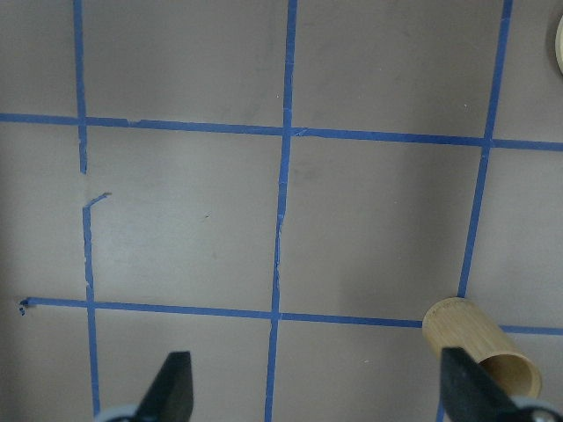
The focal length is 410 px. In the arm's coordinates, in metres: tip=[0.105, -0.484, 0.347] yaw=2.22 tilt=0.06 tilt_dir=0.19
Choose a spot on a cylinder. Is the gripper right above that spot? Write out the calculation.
Cylinder: pixel (454, 323)
Going straight down, the gripper lands at: (300, 212)
Offset right in the picture ≈ 0.175 m
Offset up in the picture ≈ -0.127 m
Picture right, in the arm's axes = (cos(yaw), sin(yaw)) = (cos(2.22), sin(2.22)) = (-0.605, 0.797)
Picture up, in the arm's axes = (-sin(yaw), cos(yaw)) = (-0.797, -0.605)
Move = offset right · picture right + offset up · picture up = 0.175 · (-0.605, 0.797) + (-0.127) · (-0.797, -0.605) = (-0.005, 0.216) m
Goal = tip + move = (0.105, -0.484) + (-0.005, 0.216) = (0.100, -0.268) m
Length of the move = √((-0.005)² + 0.216²) = 0.216 m
Lined up (within 0.02 m)? 0.216 ≥ 0.02, so no
